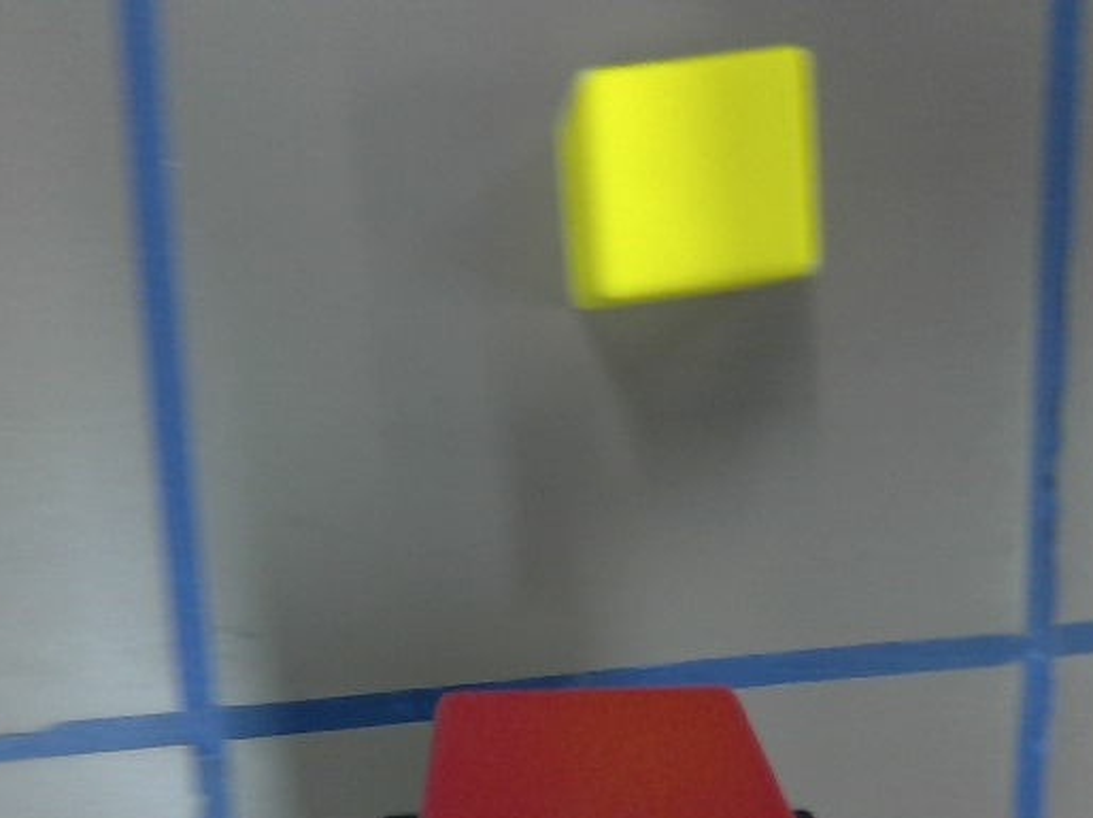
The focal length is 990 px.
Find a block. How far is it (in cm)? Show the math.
Position in the image: (687, 158)
Endpoints: (678, 60), (703, 292)
Size in pixels = sqrt((703 - 678)^2 + (292 - 60)^2) = 233 px
Actual size: about 5.0 cm
Distance from the camera = focal length * actual size / size in pixels = 990 * 5.0 / 233 = 21.2 cm
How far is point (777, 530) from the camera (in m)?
0.281
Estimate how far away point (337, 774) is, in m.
0.283
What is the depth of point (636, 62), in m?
0.259
